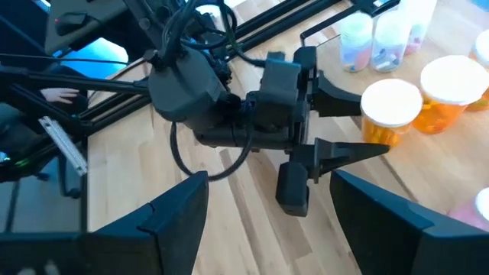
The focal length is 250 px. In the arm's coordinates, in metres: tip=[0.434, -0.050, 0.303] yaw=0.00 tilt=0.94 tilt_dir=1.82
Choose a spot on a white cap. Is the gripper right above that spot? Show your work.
White cap: at (391, 104)
Going straight down, the gripper lands at: (324, 253)
Offset right in the picture ≈ 0.085 m
Offset up in the picture ≈ 0.094 m
Picture right, in the arm's axes = (cos(yaw), sin(yaw)) = (cos(0.00), sin(0.00)) = (1.000, 0.000)
Picture up, in the arm's axes = (-sin(yaw), cos(yaw)) = (0.000, 1.000)
Move = offset right × picture right + offset up × picture up = 0.085 × (1.000, 0.000) + 0.094 × (0.000, 1.000) = (0.085, 0.094) m
New position = tip + move = (0.434, -0.050) + (0.085, 0.094) = (0.519, 0.044) m
Length of the move = √(0.085² + 0.094²) = 0.127 m
Lined up (within 0.02 m)? 0.127 ≥ 0.02, so no
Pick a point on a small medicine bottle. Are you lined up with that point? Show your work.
Small medicine bottle: at (454, 80)
Going straight down, the gripper lands at: (324, 253)
Offset right in the picture ≈ 0.133 m
Offset up in the picture ≈ 0.103 m
Picture right, in the arm's axes = (cos(yaw), sin(yaw)) = (cos(0.00), sin(0.00)) = (1.000, 0.000)
Picture up, in the arm's axes = (-sin(yaw), cos(yaw)) = (0.000, 1.000)
Move = offset right × picture right + offset up × picture up = 0.133 × (1.000, 0.000) + 0.103 × (0.000, 1.000) = (0.133, 0.103) m
New position = tip + move = (0.434, -0.050) + (0.133, 0.103) = (0.567, 0.053) m
Length of the move = √(0.133² + 0.103²) = 0.168 m
Lined up (within 0.02 m)? 0.168 ≥ 0.02, so no
